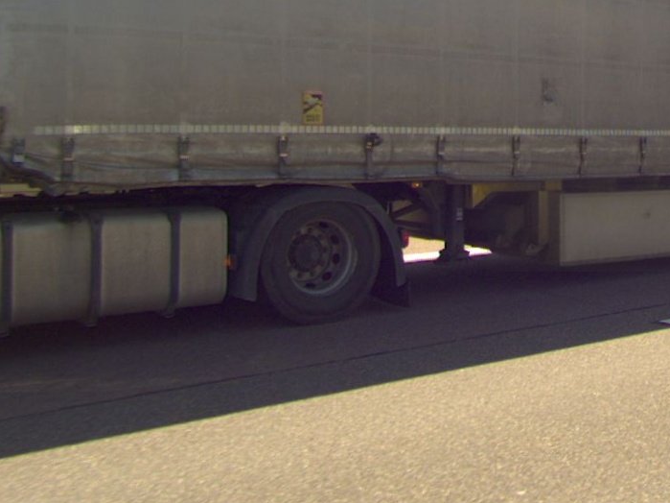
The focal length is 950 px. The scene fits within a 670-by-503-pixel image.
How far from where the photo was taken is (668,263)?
946cm

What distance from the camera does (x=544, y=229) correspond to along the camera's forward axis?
8708 millimetres

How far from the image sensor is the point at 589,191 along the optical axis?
30.3 ft

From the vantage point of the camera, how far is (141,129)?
6.56 m

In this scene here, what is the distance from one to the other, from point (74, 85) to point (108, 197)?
1.83 metres

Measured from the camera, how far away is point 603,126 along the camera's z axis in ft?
27.7

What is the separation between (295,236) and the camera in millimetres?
7392

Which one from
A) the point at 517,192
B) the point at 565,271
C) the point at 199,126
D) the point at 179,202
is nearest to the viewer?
the point at 199,126

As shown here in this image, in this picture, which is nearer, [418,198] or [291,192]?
[291,192]

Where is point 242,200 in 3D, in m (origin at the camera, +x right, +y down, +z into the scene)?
(-0.68, -0.40, 7.80)

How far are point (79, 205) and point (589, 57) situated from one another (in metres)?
4.41

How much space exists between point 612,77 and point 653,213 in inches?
55.2

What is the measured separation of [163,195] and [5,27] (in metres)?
2.23

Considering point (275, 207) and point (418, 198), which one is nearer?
point (275, 207)

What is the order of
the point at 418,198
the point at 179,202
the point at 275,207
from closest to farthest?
the point at 179,202
the point at 275,207
the point at 418,198

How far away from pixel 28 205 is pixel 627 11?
208 inches

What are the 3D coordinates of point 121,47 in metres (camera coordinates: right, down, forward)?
(-1.34, -1.27, 6.49)

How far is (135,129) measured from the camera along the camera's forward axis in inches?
258

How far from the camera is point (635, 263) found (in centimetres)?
959

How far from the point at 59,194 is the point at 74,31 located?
221 cm

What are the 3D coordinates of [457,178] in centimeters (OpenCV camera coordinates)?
(101, -56, 784)

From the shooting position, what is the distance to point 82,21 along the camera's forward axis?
6373 millimetres
